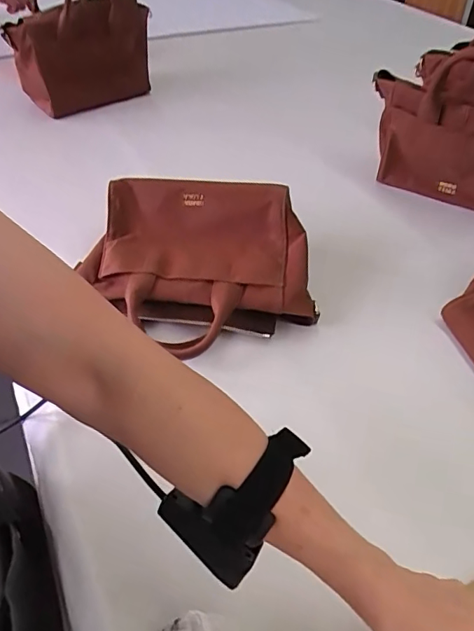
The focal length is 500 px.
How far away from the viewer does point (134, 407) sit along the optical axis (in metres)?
0.277

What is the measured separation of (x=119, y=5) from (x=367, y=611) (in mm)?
1093

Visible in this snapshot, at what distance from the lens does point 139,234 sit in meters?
0.650

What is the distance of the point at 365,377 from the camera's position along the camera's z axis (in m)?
0.568

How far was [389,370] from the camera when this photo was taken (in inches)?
22.56

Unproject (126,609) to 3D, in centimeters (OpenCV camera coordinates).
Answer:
(-8.5, 22.5, 38.9)

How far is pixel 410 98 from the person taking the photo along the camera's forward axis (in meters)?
0.845

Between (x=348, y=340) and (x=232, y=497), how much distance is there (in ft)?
1.175

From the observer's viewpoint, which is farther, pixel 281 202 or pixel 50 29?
pixel 50 29

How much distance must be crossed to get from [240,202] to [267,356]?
0.201 m

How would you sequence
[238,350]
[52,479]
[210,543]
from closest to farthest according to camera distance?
[210,543] → [52,479] → [238,350]

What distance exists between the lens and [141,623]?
1.250ft

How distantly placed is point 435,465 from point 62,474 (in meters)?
0.351

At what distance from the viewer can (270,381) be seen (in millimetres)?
561

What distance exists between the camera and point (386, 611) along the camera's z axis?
0.280 m

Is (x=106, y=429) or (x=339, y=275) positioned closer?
(x=106, y=429)

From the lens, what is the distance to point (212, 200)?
0.642 m

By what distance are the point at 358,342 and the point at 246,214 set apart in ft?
0.683

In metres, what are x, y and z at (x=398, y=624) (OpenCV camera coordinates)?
(0.088, 0.169, 0.280)

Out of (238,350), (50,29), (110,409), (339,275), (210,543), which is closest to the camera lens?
(110,409)

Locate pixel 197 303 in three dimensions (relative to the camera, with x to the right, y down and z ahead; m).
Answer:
(-0.047, -0.014, 0.583)

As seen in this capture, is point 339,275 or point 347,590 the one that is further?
point 339,275

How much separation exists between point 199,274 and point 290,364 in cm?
15.5
